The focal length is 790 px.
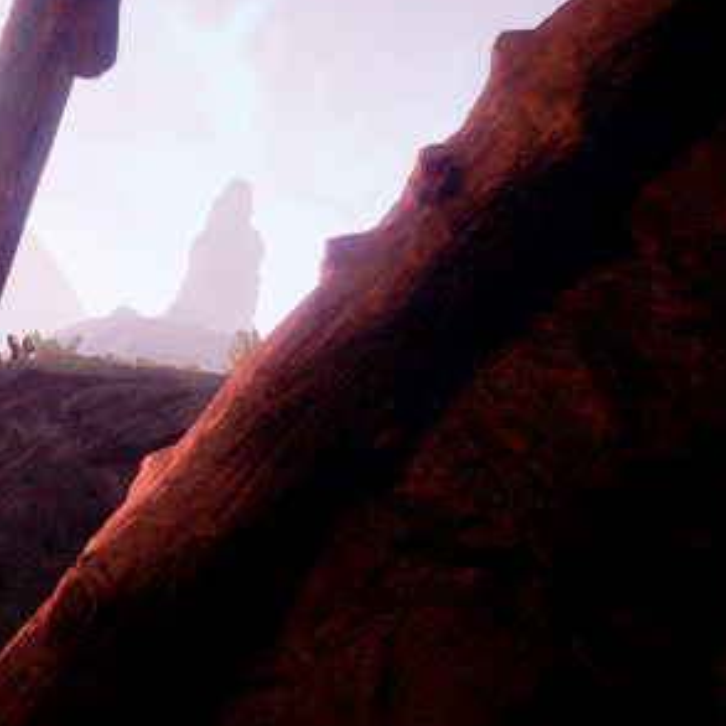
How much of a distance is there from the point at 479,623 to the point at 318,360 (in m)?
0.79

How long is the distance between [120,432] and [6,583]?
48.2 inches

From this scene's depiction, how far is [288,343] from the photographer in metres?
2.14

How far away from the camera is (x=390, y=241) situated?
226 centimetres

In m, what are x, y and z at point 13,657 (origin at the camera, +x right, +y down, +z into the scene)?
(-0.87, 0.72, 1.97)

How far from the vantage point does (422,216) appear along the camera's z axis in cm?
229

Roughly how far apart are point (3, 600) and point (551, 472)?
106 inches

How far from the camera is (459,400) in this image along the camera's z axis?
96.6 inches

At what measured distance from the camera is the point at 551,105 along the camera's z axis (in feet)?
7.86

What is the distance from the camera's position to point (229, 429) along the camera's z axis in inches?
82.7

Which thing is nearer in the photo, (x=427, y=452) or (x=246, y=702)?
(x=246, y=702)

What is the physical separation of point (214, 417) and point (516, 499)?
0.86 metres

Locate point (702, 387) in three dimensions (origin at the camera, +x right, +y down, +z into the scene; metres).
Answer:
(0.96, 0.05, 2.52)

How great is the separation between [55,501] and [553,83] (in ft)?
10.8

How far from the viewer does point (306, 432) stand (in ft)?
7.06

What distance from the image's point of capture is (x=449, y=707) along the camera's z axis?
217 centimetres

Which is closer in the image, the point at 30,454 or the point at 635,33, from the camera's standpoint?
the point at 635,33

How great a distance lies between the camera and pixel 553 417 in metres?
2.43

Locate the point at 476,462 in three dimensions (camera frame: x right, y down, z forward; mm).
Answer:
(304, 264, 2373)

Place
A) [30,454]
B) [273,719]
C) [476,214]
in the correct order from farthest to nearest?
[30,454] > [476,214] > [273,719]

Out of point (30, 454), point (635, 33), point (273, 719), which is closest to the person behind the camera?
point (273, 719)

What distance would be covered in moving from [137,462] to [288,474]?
2657 mm
